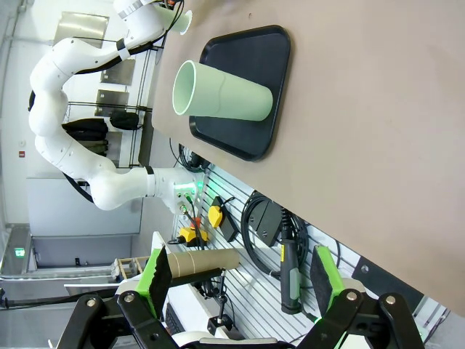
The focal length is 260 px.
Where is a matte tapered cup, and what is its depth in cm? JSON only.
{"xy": [205, 91], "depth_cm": 36.6}
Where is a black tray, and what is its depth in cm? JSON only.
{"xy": [254, 54], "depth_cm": 49.5}
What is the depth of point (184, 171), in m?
0.977
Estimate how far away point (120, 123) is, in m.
3.670
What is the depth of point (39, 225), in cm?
357.4
